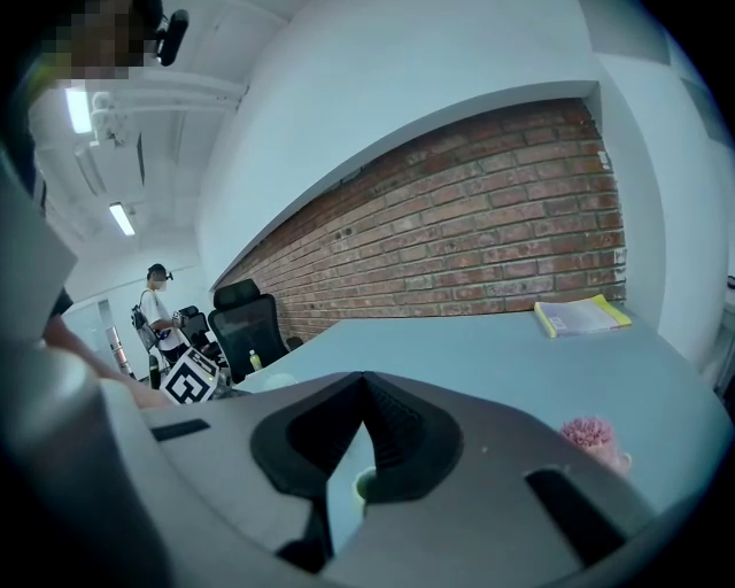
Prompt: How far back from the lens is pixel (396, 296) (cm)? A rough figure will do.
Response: approx. 75 centimetres

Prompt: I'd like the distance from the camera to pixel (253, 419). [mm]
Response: approx. 44 millimetres

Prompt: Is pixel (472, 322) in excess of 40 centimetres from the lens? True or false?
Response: true

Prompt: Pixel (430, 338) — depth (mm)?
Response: approx. 534 millimetres

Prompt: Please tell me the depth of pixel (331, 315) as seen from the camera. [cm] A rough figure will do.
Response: approx. 104 centimetres

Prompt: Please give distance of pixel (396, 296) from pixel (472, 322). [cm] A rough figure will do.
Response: approx. 32 centimetres

